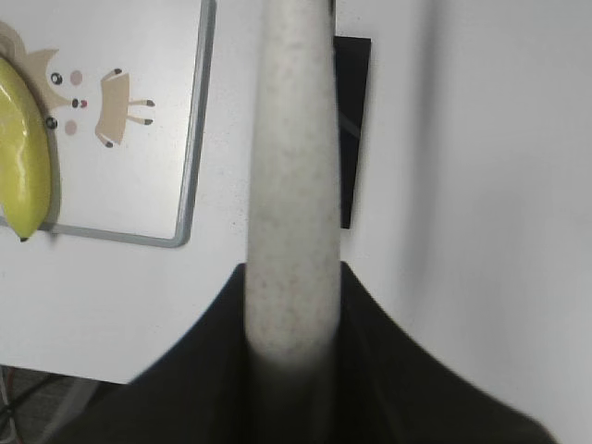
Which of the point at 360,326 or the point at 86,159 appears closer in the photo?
the point at 360,326

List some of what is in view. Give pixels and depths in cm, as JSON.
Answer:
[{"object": "knife", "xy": [289, 166], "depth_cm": 8.5}]

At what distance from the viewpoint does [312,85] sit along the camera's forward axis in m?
0.09

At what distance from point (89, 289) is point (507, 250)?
0.36 meters

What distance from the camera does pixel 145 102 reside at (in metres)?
0.38

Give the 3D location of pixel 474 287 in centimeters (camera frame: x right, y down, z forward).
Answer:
(14.6, 6.8, 37.8)

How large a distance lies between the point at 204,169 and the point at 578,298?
1.072 ft

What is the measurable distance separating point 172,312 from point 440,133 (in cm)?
27.3

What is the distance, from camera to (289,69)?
8.7 centimetres

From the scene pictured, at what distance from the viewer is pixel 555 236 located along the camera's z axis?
0.37 m

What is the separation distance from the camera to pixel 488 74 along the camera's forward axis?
0.37 m

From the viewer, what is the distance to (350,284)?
0.342ft

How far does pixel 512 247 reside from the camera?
374 mm

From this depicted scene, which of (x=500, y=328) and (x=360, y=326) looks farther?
(x=500, y=328)

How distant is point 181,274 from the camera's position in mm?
393

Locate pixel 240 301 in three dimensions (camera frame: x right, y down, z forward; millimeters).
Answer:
(-13, 21, 98)

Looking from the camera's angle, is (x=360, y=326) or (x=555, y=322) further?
(x=555, y=322)

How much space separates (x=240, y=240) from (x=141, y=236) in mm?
84
